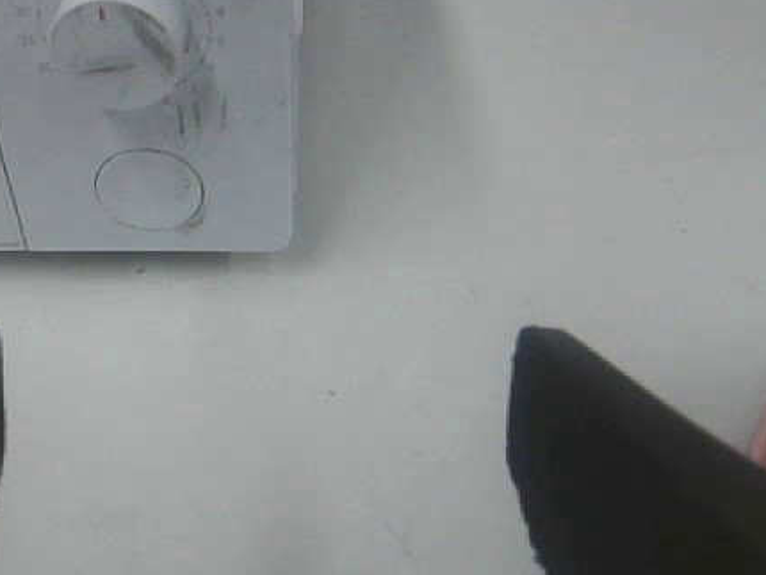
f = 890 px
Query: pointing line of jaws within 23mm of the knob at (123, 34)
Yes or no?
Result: no
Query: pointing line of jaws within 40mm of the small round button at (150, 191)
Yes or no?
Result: no
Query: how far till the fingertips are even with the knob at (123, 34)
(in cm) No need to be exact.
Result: 13
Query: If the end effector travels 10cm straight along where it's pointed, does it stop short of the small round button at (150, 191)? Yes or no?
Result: yes
